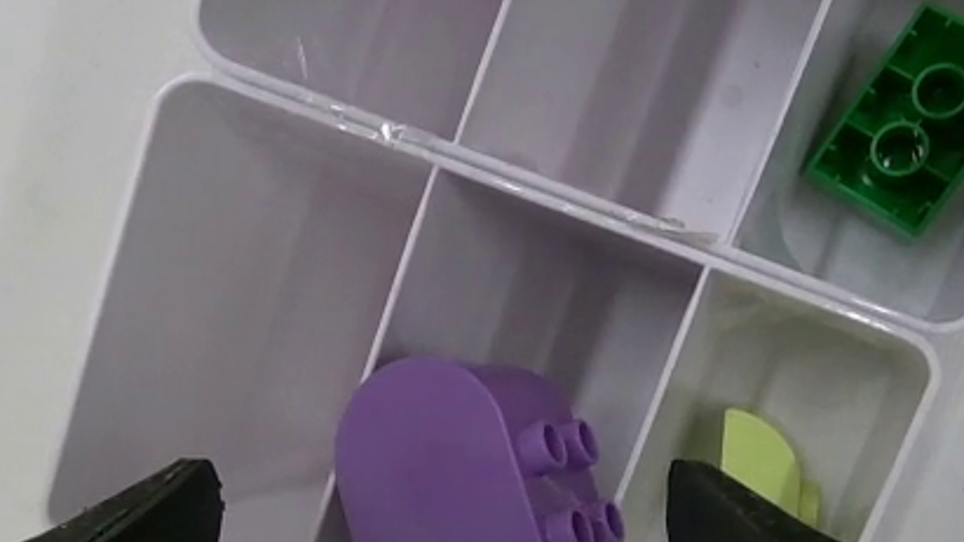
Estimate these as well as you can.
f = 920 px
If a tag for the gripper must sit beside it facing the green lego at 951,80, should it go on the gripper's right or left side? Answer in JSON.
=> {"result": "right"}
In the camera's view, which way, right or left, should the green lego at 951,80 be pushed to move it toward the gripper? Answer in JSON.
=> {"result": "left"}
